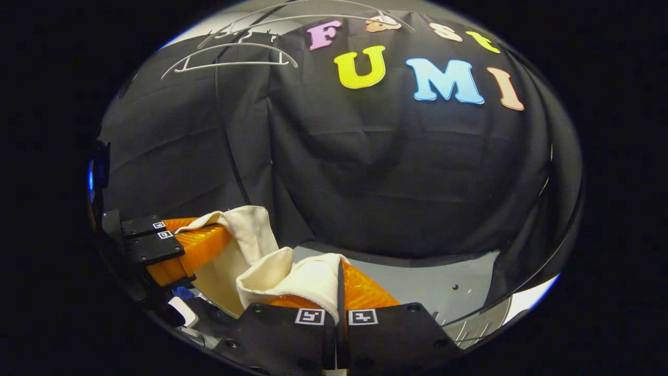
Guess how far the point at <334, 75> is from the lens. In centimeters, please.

roughly 62.3 centimetres

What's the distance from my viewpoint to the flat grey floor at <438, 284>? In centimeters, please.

roughly 66.5 centimetres

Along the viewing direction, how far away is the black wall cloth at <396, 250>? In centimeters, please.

roughly 90.4 centimetres

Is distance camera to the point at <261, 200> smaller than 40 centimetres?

no

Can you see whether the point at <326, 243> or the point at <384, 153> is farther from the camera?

the point at <326, 243>

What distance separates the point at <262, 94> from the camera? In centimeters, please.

roughly 81.4 centimetres

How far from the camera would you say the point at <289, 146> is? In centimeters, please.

roughly 87.3 centimetres

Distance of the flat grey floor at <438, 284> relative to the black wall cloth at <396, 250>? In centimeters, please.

roughly 37.1 centimetres

